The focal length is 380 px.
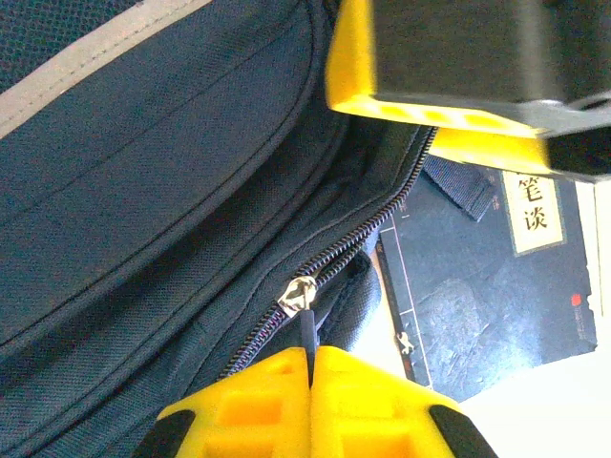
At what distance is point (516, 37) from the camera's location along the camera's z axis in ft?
0.23

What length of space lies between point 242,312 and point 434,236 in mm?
138

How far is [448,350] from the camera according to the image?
0.23 m

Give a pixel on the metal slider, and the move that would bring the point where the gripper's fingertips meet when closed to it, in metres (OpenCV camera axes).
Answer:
(298, 294), offset (-0.004, -0.016, 0.013)

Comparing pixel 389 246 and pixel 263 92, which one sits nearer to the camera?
pixel 263 92

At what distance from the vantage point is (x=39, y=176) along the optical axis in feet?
0.39

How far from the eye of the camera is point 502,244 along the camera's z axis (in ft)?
0.76

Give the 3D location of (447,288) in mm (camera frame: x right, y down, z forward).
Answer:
(84, 36, 222)

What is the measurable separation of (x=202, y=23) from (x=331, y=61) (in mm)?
55

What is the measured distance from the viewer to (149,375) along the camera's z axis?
13.6cm

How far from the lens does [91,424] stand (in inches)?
5.24

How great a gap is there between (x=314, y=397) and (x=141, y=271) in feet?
0.29

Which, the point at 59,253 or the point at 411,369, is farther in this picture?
the point at 411,369

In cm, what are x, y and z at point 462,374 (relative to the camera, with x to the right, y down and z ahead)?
(9.8, 9.1, 23.3)

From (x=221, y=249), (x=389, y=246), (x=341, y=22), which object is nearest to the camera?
(x=341, y=22)

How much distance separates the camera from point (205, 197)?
13.2 cm

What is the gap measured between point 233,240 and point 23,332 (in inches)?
2.80

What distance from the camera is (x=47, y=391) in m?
0.13
